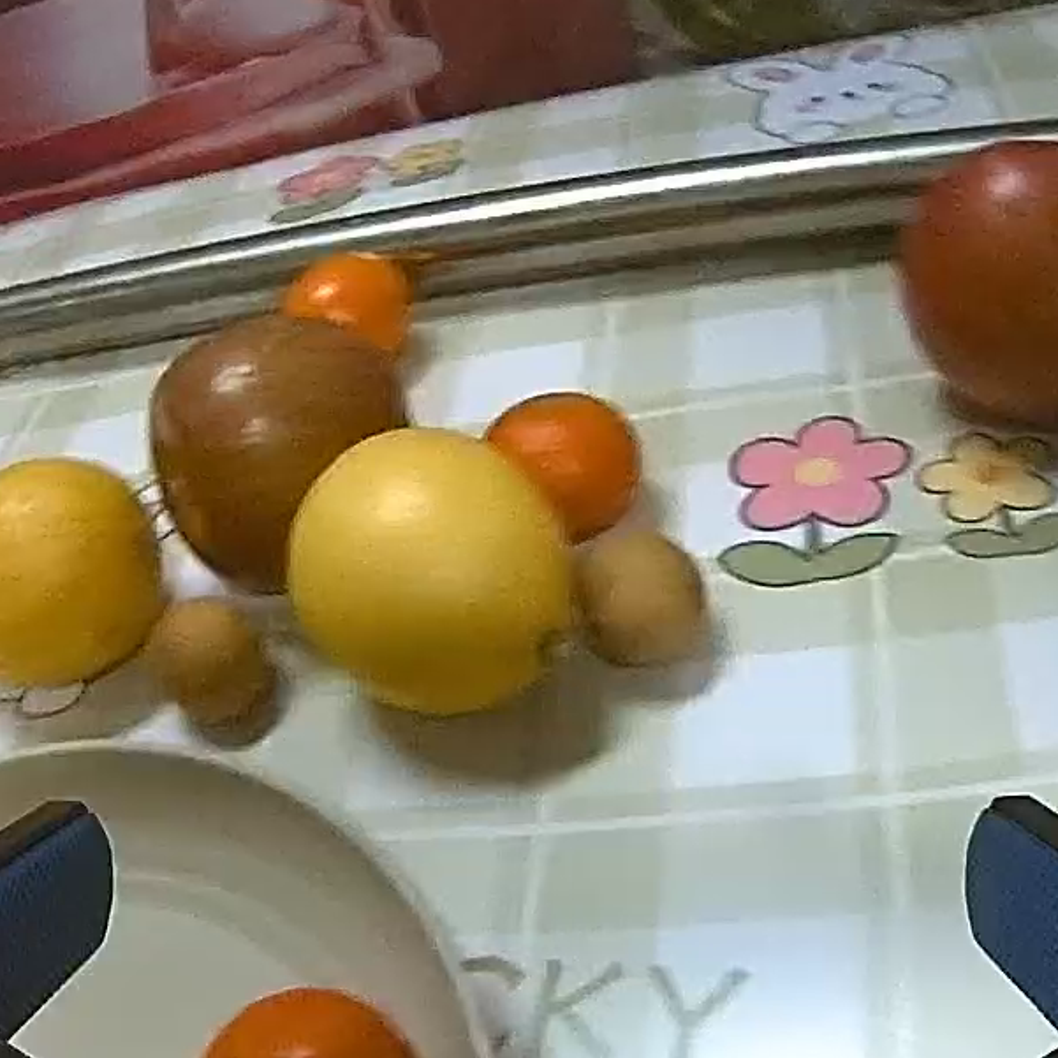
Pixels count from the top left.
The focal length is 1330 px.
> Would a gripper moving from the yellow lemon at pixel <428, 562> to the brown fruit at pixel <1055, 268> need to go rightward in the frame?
Yes
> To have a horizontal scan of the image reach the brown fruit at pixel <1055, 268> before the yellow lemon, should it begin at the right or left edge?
Right
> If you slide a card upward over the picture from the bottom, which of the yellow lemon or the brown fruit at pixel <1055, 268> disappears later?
The brown fruit
